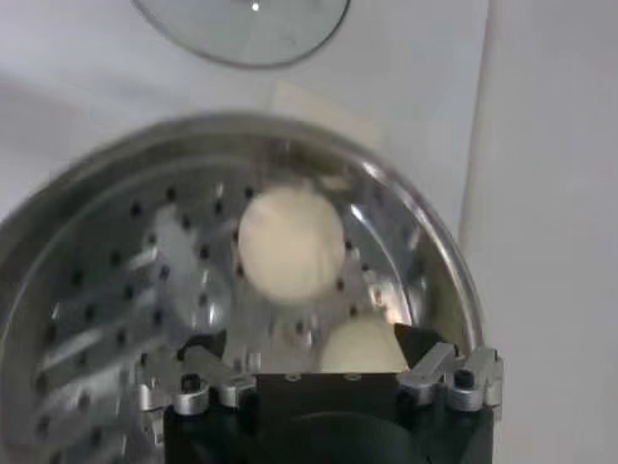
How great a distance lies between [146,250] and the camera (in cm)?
26.9

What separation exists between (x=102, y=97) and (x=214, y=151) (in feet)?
0.705

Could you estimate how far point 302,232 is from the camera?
0.263 metres

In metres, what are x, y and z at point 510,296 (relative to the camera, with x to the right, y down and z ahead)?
(0.240, 0.077, 0.500)

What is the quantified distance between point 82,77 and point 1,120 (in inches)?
3.31

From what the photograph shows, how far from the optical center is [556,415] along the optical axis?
490 millimetres

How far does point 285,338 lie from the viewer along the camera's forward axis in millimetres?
296

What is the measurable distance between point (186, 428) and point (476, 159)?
0.507 meters

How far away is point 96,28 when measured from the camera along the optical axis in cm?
41.5

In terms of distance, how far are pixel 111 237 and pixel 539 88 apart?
54.0 centimetres

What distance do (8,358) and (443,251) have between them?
10.70 inches

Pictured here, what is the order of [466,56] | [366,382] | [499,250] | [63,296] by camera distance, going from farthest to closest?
[466,56] > [499,250] > [63,296] > [366,382]

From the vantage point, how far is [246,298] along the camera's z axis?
0.289m

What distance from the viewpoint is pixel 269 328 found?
0.293 m

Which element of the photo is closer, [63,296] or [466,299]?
[63,296]

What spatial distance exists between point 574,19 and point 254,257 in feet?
1.839

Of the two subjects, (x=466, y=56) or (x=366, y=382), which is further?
(x=466, y=56)

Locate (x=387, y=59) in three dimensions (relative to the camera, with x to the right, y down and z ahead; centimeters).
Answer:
(9.8, -21.6, 52.8)

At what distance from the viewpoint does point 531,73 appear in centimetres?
55.0

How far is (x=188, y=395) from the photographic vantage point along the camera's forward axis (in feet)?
0.461

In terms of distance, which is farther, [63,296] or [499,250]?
[499,250]

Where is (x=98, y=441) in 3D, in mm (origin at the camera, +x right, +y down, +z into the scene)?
(-129, 129, 245)

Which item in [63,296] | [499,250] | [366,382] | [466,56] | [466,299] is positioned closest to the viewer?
[366,382]
